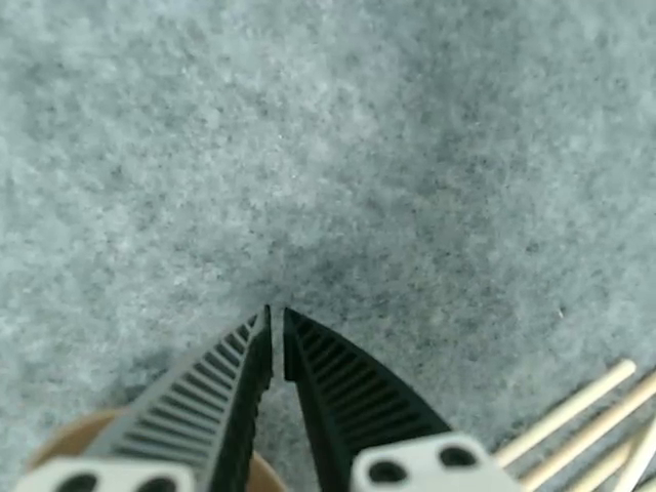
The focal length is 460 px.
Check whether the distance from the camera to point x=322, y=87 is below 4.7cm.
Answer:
no
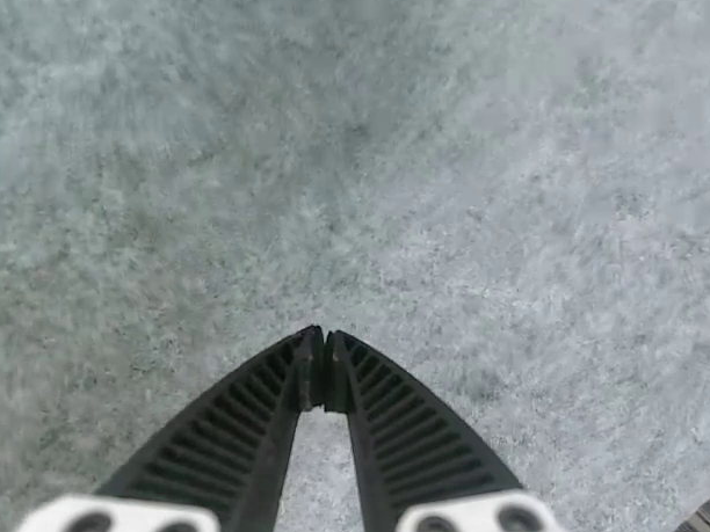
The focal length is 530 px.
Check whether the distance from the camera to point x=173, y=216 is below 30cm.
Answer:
yes
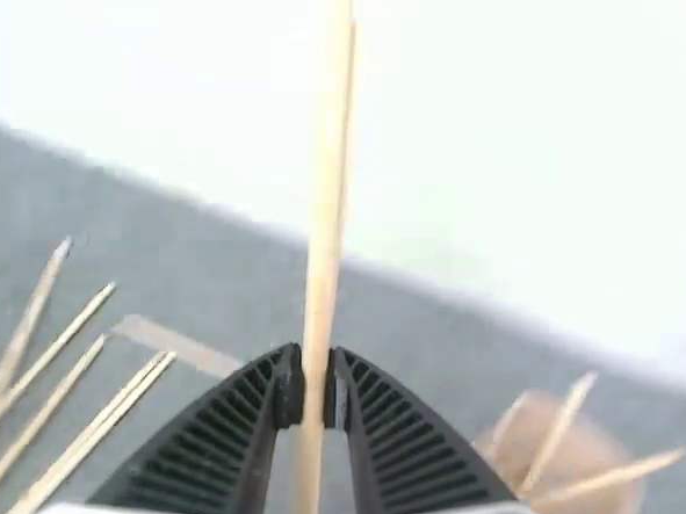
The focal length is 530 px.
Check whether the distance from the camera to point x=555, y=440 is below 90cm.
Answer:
yes
